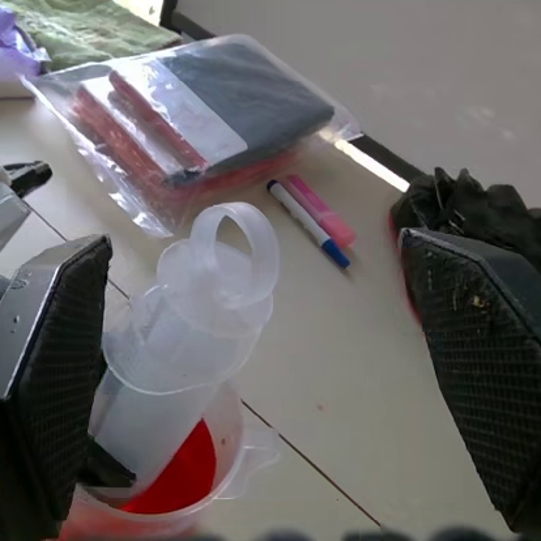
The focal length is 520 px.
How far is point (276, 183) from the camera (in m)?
0.552
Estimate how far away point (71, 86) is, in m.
0.538
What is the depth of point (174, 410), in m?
0.206
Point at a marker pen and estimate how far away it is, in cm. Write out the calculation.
Position in the image: (331, 247)
Edge pixels: (269, 182), (348, 266)
Span in pixels = sqrt((348 - 269)**2 + (266 - 182)**2) = 115 px
Physical span ~ 12.2 cm
Depth = focal length * physical span / span in pixels = 520 * 12.2 / 115 = 55.2 cm
